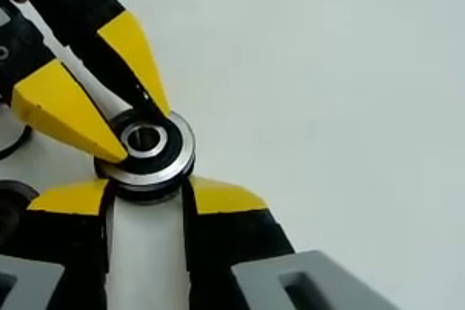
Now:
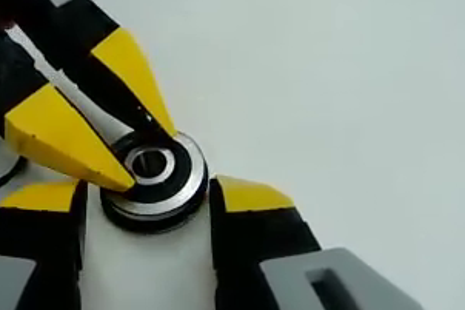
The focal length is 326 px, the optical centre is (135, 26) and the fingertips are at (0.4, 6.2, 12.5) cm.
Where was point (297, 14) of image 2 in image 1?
[295, 11]
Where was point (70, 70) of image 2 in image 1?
[76, 47]
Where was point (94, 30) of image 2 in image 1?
[102, 11]
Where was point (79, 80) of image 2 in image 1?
[84, 58]
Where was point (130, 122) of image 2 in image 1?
[128, 99]
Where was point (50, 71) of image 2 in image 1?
[57, 47]
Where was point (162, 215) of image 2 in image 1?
[150, 186]
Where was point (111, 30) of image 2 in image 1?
[117, 12]
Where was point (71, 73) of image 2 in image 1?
[77, 50]
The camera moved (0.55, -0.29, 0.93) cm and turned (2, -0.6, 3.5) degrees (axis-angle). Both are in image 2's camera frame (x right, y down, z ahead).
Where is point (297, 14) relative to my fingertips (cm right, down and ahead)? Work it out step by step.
Match in image 1: (295, 11)
Lens distortion: too large to triangulate
Depth by eye ≈ 21.8 cm
Right of the camera ≈ 11.8 cm
Down from the camera ≈ -0.9 cm
Offset = (right, down, depth) − fingertips = (11.8, -0.9, 21.8) − (0.4, 6.2, 12.5) = (11.4, -7.1, 9.3) cm
Between the fingers? no
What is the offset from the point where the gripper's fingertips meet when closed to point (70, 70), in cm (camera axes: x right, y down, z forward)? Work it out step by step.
Match in image 1: (76, 47)
Lens distortion: too large to triangulate
Depth by eye ≈ 13.6 cm
Right of the camera = (x − centre x) × depth / focal length = (70 − 135) × 13.6 / 326 = -2.7 cm
Down from the camera = (y − centre y) × depth / focal length = (70 − 26) × 13.6 / 326 = 1.8 cm
Offset = (right, down, depth) − fingertips = (-2.7, 1.8, 13.6) − (0.4, 6.2, 12.5) = (-3.1, -4.4, 1.1) cm
Between the fingers? no
